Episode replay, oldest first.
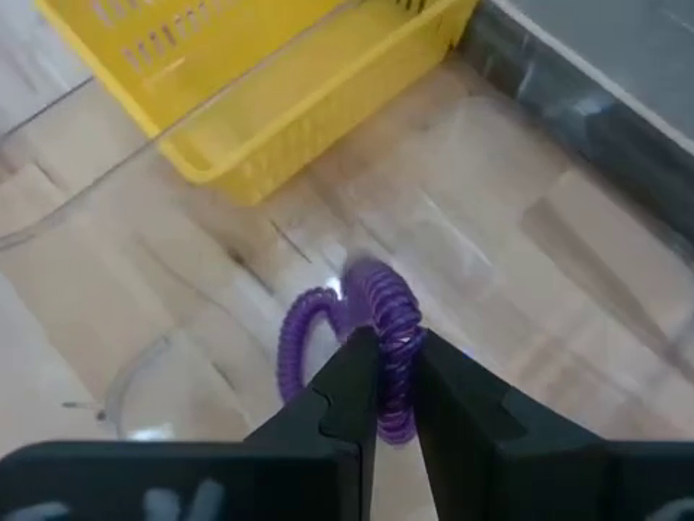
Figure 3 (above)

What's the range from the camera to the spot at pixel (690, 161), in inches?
7.5 inches

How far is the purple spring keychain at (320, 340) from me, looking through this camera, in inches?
7.3 inches

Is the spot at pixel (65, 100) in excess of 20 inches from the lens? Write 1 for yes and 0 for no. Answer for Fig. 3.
0

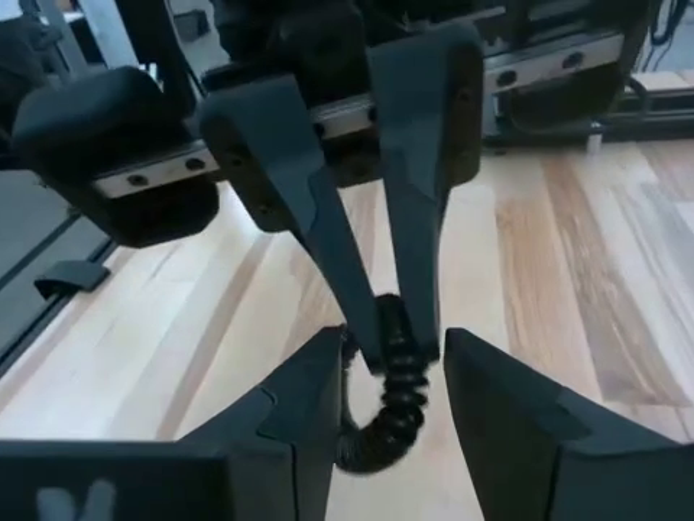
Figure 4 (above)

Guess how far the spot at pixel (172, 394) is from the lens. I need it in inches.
10.7 inches

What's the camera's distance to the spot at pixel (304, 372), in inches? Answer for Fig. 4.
3.2 inches

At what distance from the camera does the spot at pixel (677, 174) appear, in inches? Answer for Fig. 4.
14.7 inches

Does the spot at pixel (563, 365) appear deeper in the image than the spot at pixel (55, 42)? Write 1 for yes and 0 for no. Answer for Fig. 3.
0

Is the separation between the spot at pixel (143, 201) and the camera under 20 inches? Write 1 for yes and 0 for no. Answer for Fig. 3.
1

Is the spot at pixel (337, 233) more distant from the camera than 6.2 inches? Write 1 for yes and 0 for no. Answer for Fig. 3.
1

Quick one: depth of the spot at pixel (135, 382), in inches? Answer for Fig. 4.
11.1 inches

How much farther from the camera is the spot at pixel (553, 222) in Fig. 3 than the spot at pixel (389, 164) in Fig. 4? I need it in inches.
3.6 inches

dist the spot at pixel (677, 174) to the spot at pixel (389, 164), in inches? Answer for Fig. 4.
14.5 inches

